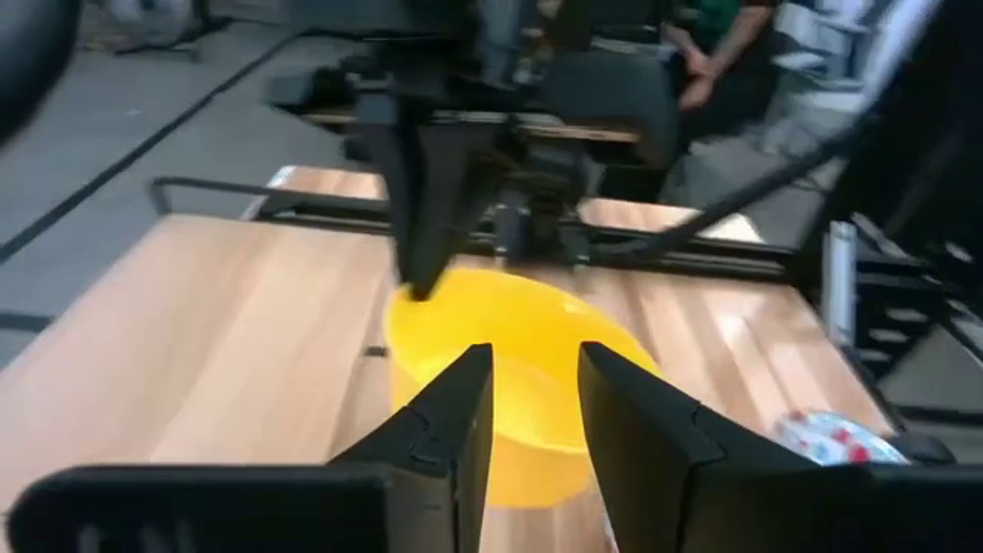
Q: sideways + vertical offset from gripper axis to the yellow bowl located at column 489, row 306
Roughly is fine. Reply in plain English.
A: Move the gripper 1 cm left and 4 cm down.
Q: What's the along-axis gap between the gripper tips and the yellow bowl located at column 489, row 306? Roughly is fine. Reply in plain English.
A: The yellow bowl is 13 cm ahead.
